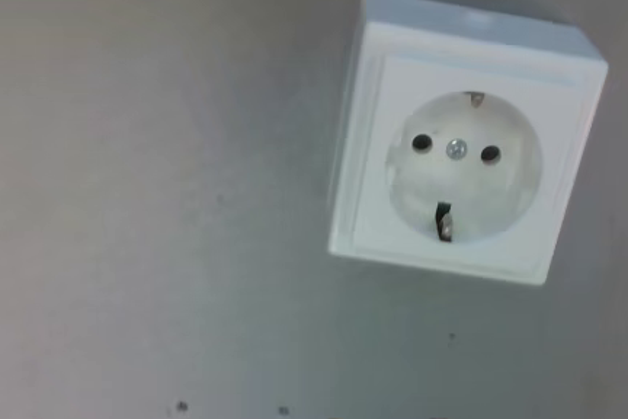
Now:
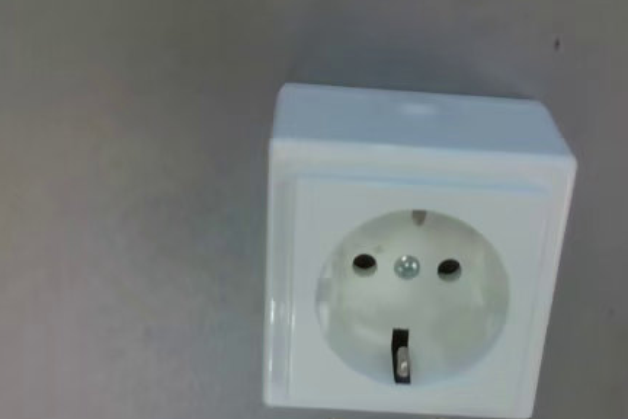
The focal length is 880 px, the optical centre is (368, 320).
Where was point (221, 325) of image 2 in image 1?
[282, 200]
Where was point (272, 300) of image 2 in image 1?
[349, 158]
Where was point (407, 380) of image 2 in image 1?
[449, 239]
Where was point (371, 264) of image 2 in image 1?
[427, 144]
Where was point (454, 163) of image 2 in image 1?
[511, 56]
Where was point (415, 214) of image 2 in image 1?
[473, 98]
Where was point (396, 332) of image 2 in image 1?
[440, 205]
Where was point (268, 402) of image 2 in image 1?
[332, 251]
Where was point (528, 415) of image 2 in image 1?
[542, 280]
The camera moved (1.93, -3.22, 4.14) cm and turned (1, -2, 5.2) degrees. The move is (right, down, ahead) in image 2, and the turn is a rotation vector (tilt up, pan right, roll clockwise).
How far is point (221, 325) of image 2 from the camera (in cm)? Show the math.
Match in image 1: (282, 200)
Lens distortion: small
Without the rotation = (282, 200) rotated by (-1, 2, -5.2) degrees = (303, 223)
Shift in y = 223 − 325 = -102 px
Pixels from centre = 223 − 320 = -97 px
Depth = (focal length × move down − pixels from centre × move ahead) / shift = (880 × (-3.22) − (-97) × 4.14) / (-102) = (-2833.6 − (-401.58)) / (-102) = -2432.02 / (-102) = 23.8 cm
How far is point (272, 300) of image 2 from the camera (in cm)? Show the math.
Match in image 1: (349, 158)
Lens distortion: small
Without the rotation = (349, 158) rotated by (-1, 2, -5.2) degrees = (366, 175)
Shift in y = 175 − 300 = -125 px
Pixels from centre = 175 − 320 = -145 px
Depth = (focal length × move down − pixels from centre × move ahead) / shift = (880 × (-3.22) − (-145) × 4.14) / (-125) = (-2833.6 − (-600.3)) / (-125) = -2233.3 / (-125) = 17.9 cm
